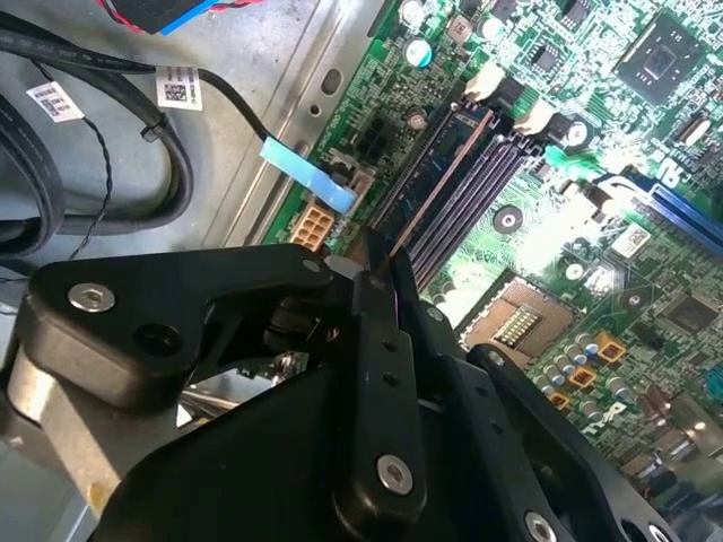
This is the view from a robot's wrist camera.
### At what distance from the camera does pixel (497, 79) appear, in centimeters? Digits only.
13.5

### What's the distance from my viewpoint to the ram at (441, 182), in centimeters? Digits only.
16.2

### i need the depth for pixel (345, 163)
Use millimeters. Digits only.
157

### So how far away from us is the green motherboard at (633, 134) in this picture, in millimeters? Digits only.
163

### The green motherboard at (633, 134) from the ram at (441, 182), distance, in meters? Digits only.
0.073

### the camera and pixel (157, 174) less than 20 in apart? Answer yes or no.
Yes

